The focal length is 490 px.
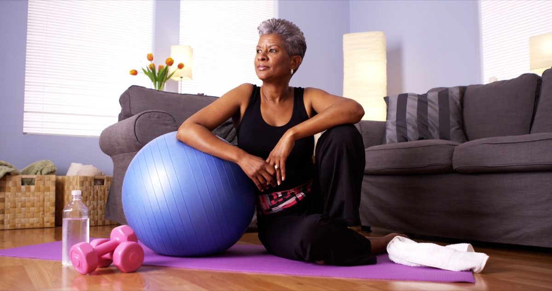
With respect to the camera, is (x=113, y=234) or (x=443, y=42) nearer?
(x=113, y=234)

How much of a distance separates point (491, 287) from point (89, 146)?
3.85 m

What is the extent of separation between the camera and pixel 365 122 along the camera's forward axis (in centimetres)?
338

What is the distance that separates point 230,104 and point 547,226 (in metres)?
1.44

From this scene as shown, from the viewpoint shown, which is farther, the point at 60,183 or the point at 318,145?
the point at 60,183

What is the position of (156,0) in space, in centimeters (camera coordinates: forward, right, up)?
(495, -122, 148)

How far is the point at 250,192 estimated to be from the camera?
5.99 feet

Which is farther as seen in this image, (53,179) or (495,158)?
(53,179)

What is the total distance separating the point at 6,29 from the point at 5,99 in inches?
24.2

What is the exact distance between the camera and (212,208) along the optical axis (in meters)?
1.71

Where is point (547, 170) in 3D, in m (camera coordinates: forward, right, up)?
(2.08, 1.17, -0.11)

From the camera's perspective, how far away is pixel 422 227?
2615 millimetres

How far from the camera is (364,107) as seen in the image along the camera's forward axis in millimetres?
4879

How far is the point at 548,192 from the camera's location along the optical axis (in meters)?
2.08

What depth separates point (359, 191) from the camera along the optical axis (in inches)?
70.7

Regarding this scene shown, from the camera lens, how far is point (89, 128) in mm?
4504

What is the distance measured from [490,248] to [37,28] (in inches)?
160

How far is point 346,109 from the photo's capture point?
1.82m

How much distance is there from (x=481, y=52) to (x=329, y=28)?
1.96m

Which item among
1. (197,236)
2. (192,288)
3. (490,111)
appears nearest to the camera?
(192,288)

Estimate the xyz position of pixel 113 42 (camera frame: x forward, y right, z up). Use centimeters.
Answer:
(470, -157, 100)

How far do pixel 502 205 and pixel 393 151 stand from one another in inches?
27.5

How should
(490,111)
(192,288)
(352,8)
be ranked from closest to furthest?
(192,288)
(490,111)
(352,8)
